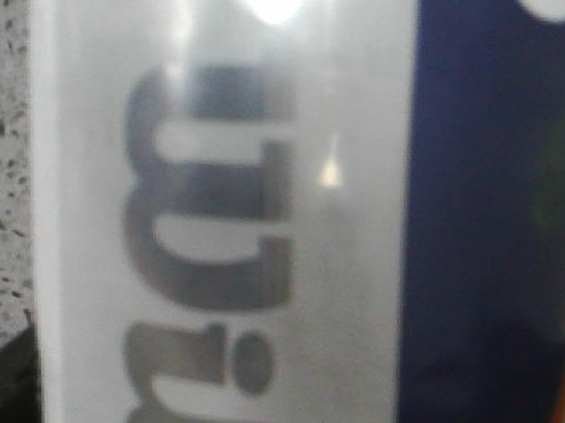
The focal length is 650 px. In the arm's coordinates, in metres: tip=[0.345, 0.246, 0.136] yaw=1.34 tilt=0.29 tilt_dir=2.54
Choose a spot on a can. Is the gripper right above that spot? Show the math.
Can: pixel (312, 60)
Going straight down, the gripper lands at: (308, 330)
Offset right in the picture: about -0.006 m
Offset up in the picture: about 0.046 m
Picture right, in the arm's axes = (cos(yaw), sin(yaw)) = (cos(1.34), sin(1.34)) = (0.229, 0.973)
Picture up, in the arm's axes = (-sin(yaw), cos(yaw)) = (-0.973, 0.229)
Move = offset right * picture right + offset up * picture up = -0.006 * (0.229, 0.973) + 0.046 * (-0.973, 0.229) = (-0.046, 0.005) m
Goal = tip + move = (0.345, 0.246) + (-0.046, 0.005) = (0.299, 0.251) m
Length of the move = sqrt((-0.046)^2 + 0.005^2) = 0.046 m
Lined up (within 0.02 m)? 0.046 >= 0.02, so no
